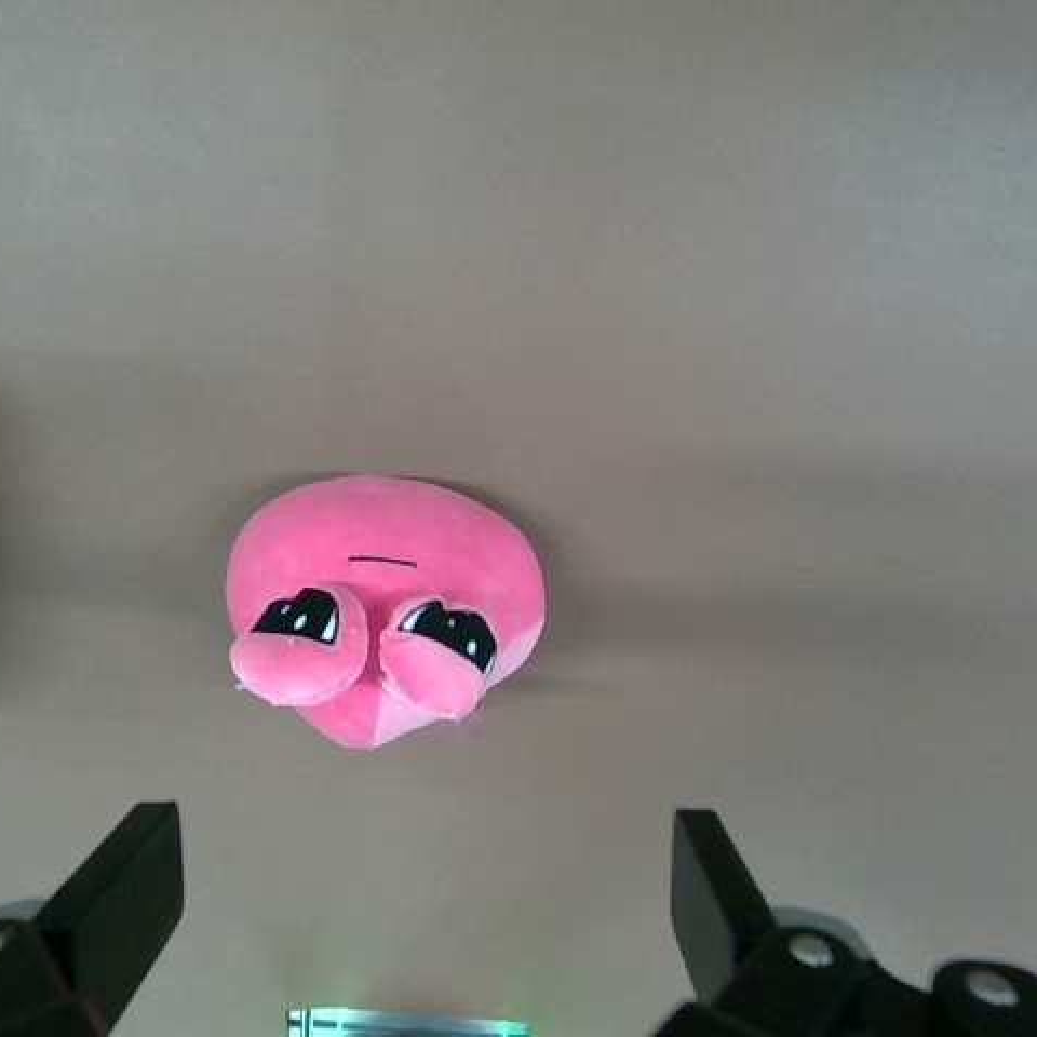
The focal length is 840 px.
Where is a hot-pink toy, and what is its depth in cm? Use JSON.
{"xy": [383, 595], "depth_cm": 40.5}
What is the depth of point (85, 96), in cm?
47.4
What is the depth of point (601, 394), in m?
0.523
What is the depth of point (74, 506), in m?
0.546
